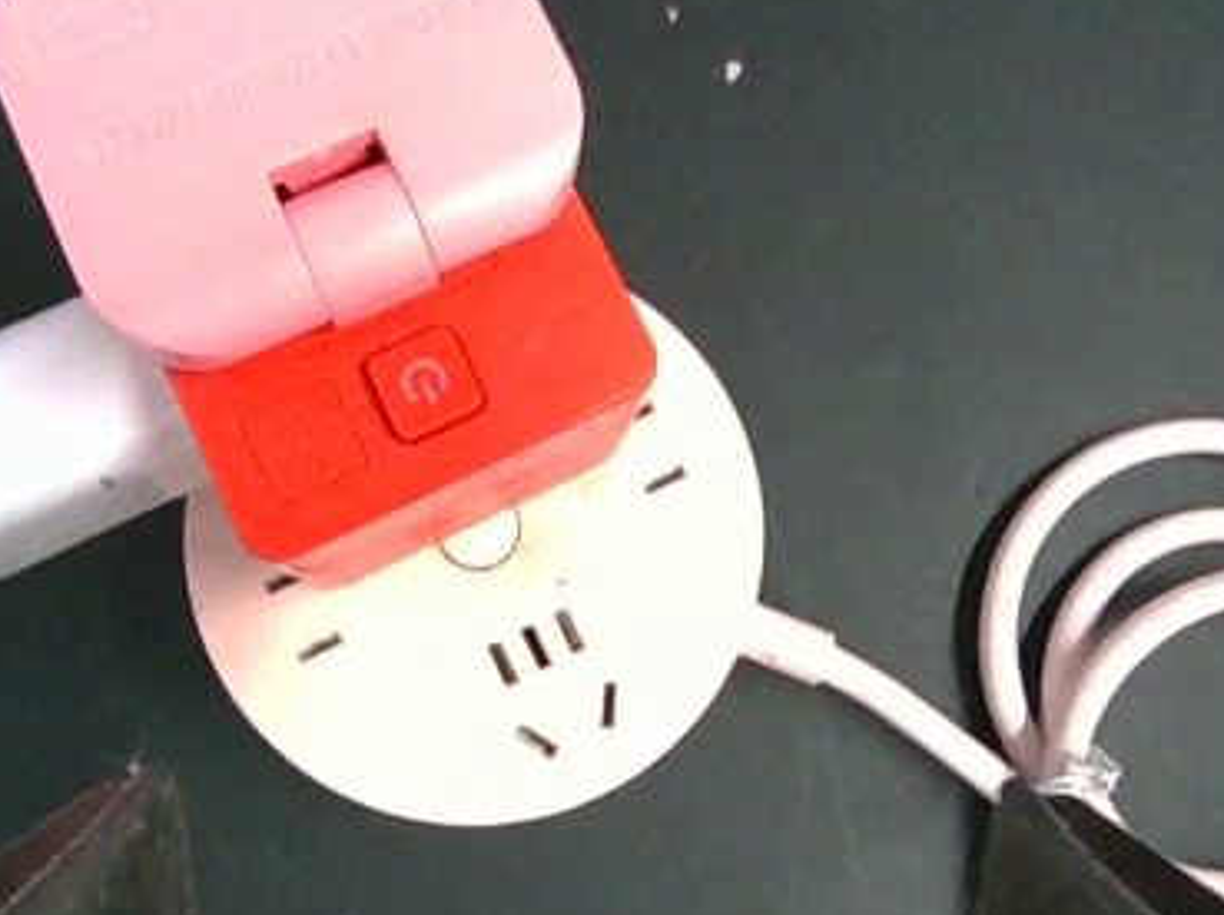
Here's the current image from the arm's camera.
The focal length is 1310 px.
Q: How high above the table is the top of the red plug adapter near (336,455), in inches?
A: 3.6
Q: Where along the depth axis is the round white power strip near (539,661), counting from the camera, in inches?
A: 8.8
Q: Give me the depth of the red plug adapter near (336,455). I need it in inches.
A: 6.5
